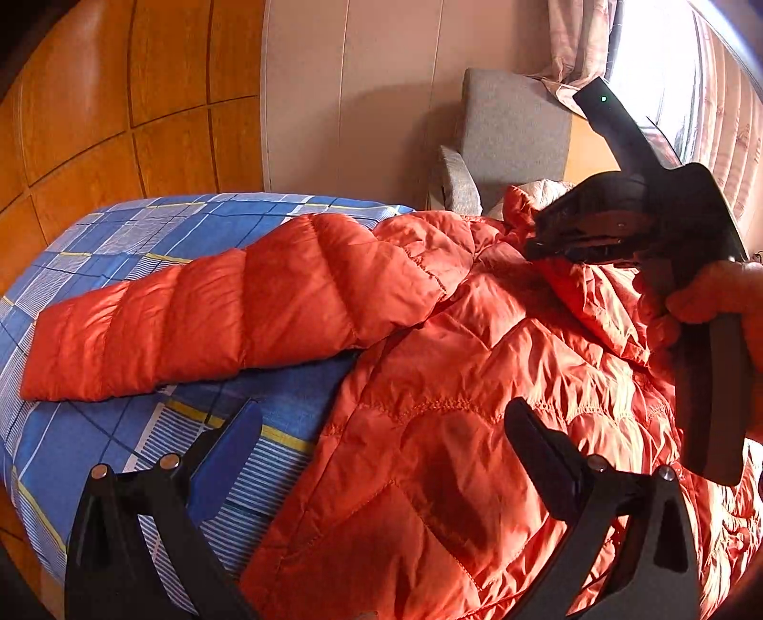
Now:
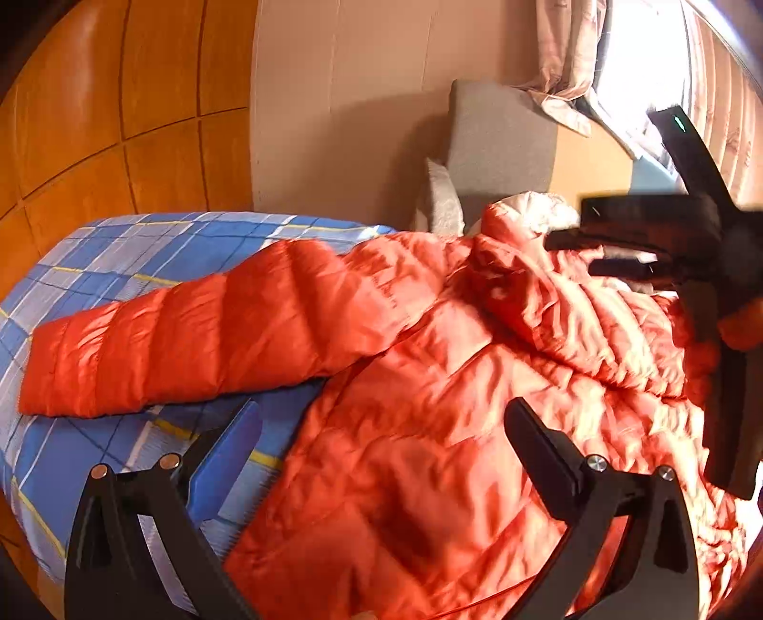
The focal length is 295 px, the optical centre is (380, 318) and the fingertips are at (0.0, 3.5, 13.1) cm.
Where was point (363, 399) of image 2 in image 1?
[401, 373]
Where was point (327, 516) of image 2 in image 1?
[370, 500]
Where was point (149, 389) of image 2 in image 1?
[161, 368]
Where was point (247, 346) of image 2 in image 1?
[272, 318]
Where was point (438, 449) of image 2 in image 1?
[486, 424]
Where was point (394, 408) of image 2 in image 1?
[436, 381]
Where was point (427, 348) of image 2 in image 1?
[467, 320]
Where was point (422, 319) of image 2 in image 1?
[458, 291]
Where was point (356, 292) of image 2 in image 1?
[390, 261]
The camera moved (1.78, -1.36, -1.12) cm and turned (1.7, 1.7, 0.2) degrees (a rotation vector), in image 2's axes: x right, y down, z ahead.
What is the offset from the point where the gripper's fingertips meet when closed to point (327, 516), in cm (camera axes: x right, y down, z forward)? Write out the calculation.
Match in image 1: (370, 500)
Lens distortion: too large to triangulate
Depth by eye: about 11.4 cm
Right of the camera: about -2.5 cm
Down from the camera: about 9.3 cm
From the fingertips = (right, down, depth) - fingertips = (-2.5, 9.3, 11.4) - (0.0, 3.5, 13.1) = (-2.5, 5.8, -1.7) cm
Between the fingers? no
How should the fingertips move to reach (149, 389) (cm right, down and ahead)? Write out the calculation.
Match in image 1: (161, 368)
Lens distortion: too large to triangulate
Depth by eye: about 16.0 cm
Right of the camera: about -16.9 cm
Down from the camera: about 5.1 cm
From the fingertips = (right, down, depth) - fingertips = (-16.9, 5.1, 16.0) - (0.0, 3.5, 13.1) = (-16.9, 1.6, 2.9) cm
Between the fingers? no
